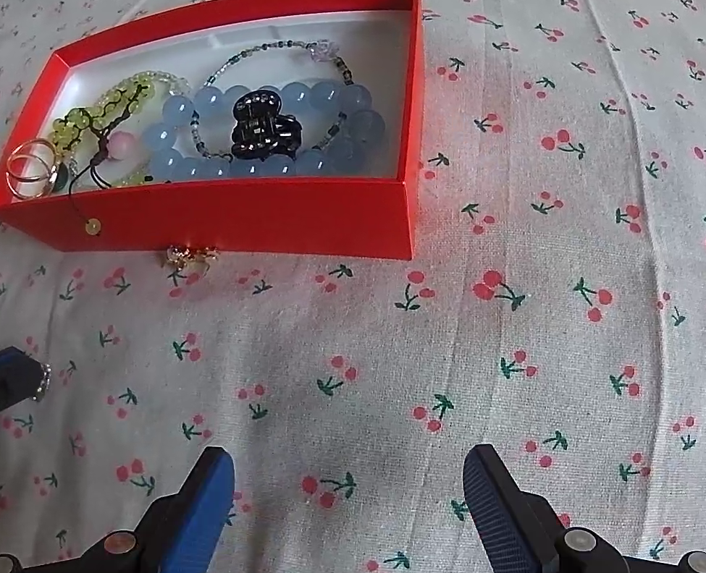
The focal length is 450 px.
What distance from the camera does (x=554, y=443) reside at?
0.13 m

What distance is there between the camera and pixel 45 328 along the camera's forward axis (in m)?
0.17

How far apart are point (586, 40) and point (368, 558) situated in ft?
0.84

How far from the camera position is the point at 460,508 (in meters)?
0.12

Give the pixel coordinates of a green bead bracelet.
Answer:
(116, 102)

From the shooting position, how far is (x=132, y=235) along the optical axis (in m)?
0.16

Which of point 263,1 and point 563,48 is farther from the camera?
point 563,48

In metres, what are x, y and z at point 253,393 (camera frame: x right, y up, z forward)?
(-0.035, -0.037, 0.150)

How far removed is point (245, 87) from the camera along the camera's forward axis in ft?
0.48

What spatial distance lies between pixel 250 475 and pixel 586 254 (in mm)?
145

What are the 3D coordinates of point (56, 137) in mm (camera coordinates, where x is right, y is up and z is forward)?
(-131, 71, 161)

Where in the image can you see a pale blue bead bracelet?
[339,119]

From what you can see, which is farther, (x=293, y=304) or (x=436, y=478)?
(x=293, y=304)

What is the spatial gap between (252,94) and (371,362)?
9.7cm

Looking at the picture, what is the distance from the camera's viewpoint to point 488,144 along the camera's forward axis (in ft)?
0.56

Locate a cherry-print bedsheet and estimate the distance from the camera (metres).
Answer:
(600, 192), 0.158 metres

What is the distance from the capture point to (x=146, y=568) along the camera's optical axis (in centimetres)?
6.2

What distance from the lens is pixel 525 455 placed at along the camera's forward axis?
5.08 inches

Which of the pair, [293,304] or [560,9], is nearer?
[293,304]

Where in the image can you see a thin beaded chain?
(269, 47)

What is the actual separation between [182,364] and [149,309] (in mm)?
30
